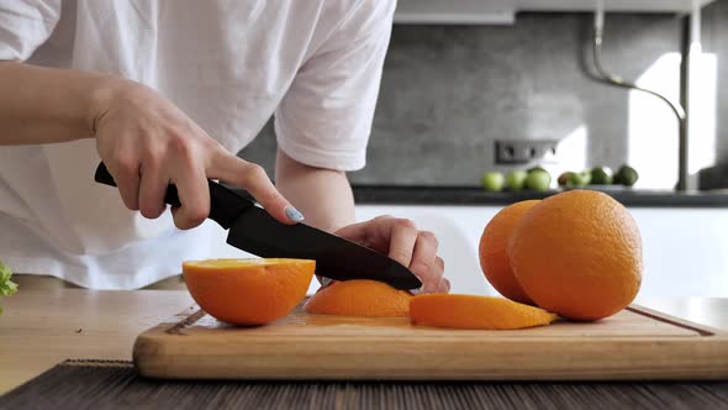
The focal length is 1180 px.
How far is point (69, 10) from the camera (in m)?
0.957
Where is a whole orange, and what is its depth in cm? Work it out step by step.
Pixel: (578, 255)
Opposite edges: (518, 222), (638, 288)
Size in the image = √((638 − 518)² + (288 − 222)²) = 137 px
Actual size ≈ 8.1 cm
Depth = focal length × actual size / size in the image = 1180 × 8.1 / 137 = 69.8 cm
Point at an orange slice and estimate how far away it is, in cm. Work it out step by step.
Pixel: (475, 313)
Opposite edges: (410, 308), (555, 317)
Size in the image = √((555 − 410)² + (317 − 308)²) = 145 px
Actual size ≈ 8.4 cm
Depth = focal length × actual size / size in the image = 1180 × 8.4 / 145 = 68.4 cm
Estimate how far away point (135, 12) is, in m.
0.970
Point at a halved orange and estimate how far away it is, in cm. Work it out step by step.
Pixel: (248, 288)
Opposite edges: (188, 288), (307, 287)
Size in the image = √((307 − 188)² + (288 − 287)²) = 119 px
Actual size ≈ 6.8 cm
Depth = focal length × actual size / size in the image = 1180 × 6.8 / 119 = 67.4 cm
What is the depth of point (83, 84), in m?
0.764
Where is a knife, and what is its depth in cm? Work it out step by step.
Pixel: (291, 240)
Opposite edges: (96, 168), (420, 287)
Size in the image = √((420 − 96)² + (287 − 168)²) = 345 px
Actual size ≈ 23.0 cm
Depth = focal length × actual size / size in the image = 1180 × 23.0 / 345 = 78.7 cm
